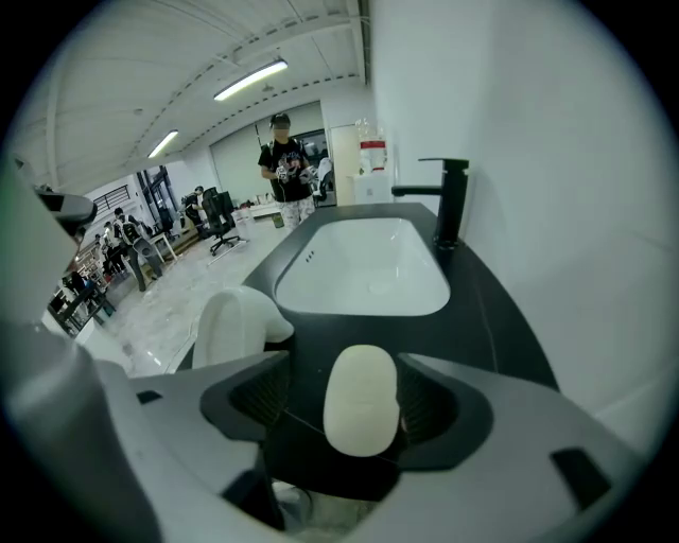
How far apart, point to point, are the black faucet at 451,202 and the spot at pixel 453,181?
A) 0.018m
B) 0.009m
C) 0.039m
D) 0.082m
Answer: C
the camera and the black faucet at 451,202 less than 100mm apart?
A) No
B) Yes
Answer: A
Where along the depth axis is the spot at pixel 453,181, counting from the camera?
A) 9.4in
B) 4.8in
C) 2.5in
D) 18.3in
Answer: A
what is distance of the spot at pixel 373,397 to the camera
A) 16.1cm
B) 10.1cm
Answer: B
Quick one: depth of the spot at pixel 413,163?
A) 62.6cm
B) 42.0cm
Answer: A
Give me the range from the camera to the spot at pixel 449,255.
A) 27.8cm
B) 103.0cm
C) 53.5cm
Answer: A
